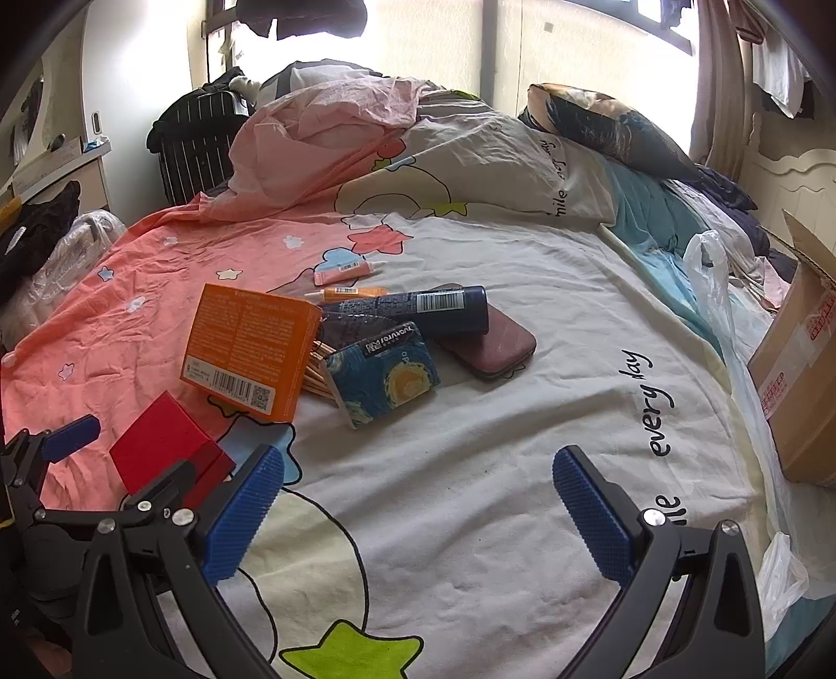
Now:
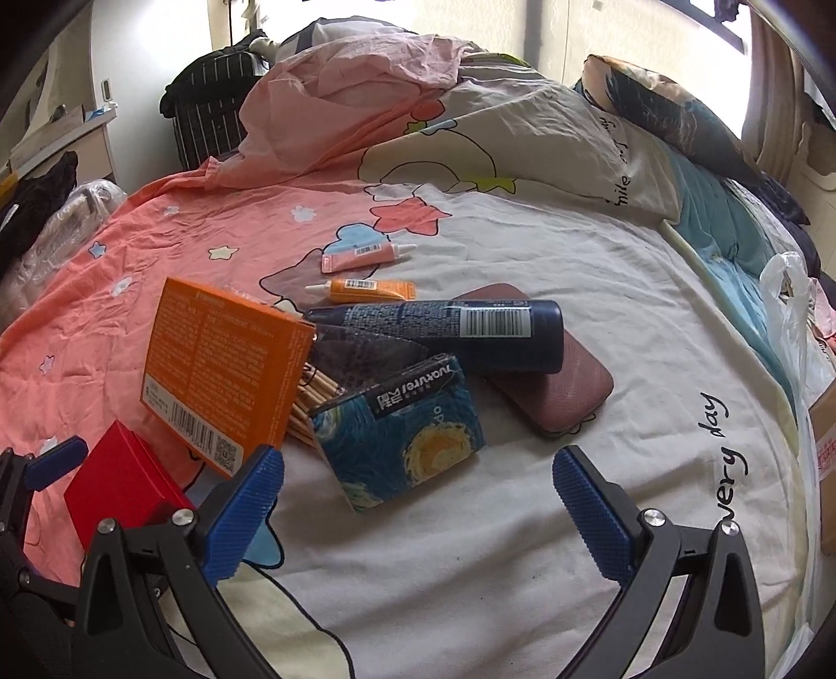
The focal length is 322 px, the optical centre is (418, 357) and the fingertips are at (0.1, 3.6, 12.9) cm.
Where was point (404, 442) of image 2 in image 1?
[384, 373]
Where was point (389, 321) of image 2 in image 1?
[370, 307]
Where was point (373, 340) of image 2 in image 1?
[360, 319]
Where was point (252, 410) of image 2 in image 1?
[283, 362]
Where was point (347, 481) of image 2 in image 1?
[348, 400]
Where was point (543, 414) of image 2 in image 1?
[481, 362]
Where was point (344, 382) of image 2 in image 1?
[342, 344]
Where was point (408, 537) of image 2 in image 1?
[391, 446]
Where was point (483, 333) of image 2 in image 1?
[432, 308]
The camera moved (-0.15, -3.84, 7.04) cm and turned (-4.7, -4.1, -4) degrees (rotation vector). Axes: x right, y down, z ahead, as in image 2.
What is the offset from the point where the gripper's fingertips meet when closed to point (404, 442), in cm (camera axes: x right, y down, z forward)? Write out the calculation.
In image 1: (384, 373)
Lens distortion: small
With the camera's turn undone = (384, 373) rotated by (4.7, 4.1, 4) degrees = (407, 345)
Parallax in y = 345 - 442 = -97 px
Pixels from centre = 345 - 357 = -12 px
Depth = (focal length * move down - pixels from centre * move ahead) / parallax = (322 * (-3.84) - (-12) * 7.04) / (-97) = (-1236.48 - (-84.48)) / (-97) = -1152 / (-97) = 11.9 cm
Right of the camera = (x - centre x) * depth / focal length = (404 - 418) * 11.9 / 322 = -0.5 cm
Down from the camera = (y - centre y) * depth / focal length = (442 - 357) * 11.9 / 322 = 3.1 cm
Offset = (right, down, depth) - fingertips = (-0.5, 3.1, 11.9) - (0.1, 3.6, 12.9) = (-0.6, -0.5, -1.0) cm
Between the fingers? yes
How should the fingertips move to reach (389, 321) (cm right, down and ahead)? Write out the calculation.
In image 1: (370, 307)
Lens distortion: small
With the camera's turn undone = (370, 307) rotated by (4.7, 4.1, 4) degrees = (397, 278)
Parallax in y = 278 - 321 = -43 px
Pixels from centre = 278 - 357 = -79 px
Depth = (focal length * move down - pixels from centre * move ahead) / parallax = (322 * (-3.84) - (-79) * 7.04) / (-43) = (-1236.48 - (-556.16)) / (-43) = -680.32 / (-43) = 15.8 cm
Right of the camera = (x - centre x) * depth / focal length = (389 - 418) * 15.8 / 322 = -1.4 cm
Down from the camera = (y - centre y) * depth / focal length = (321 - 357) * 15.8 / 322 = -1.8 cm
Offset = (right, down, depth) - fingertips = (-1.4, -1.8, 15.8) - (0.1, 3.6, 12.9) = (-1.5, -5.4, 2.9) cm
Between the fingers? no
